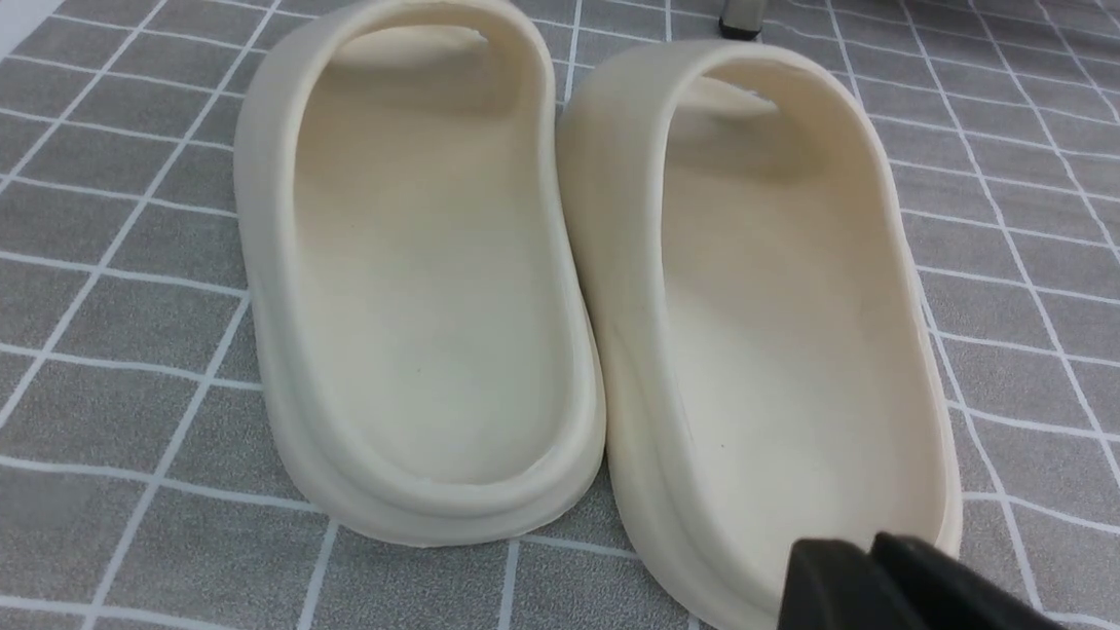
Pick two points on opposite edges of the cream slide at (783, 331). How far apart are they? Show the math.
Physical size ≈ 9.4 cm
Endpoints: (603, 369), (920, 303)
Size in pixels = sqrt((920 - 603)^2 + (369 - 303)^2) = 324 px
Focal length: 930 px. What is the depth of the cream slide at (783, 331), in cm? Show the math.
Distance = focal length * physical size / size in pixels = 930 * 9.4 / 324 = 27.0 cm
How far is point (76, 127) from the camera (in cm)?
35.2
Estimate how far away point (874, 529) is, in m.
0.235
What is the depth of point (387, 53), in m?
0.301
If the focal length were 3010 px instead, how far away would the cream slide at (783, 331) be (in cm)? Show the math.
Distance = focal length * physical size / size in pixels = 3010 * 9.4 / 324 = 87.3 cm
